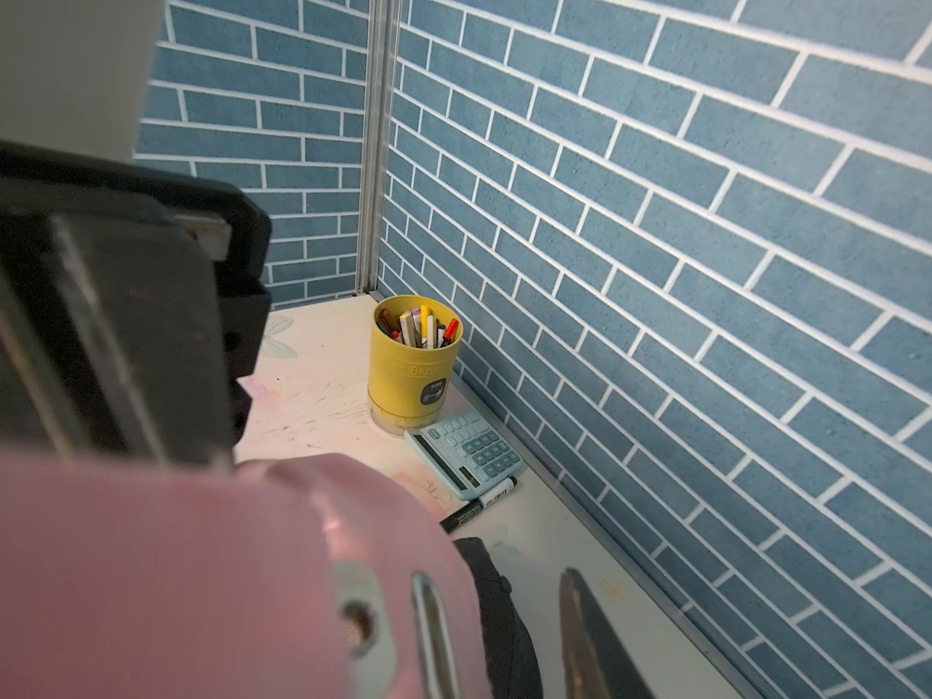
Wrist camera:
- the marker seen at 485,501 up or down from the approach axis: down
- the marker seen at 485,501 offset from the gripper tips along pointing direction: 13 inches
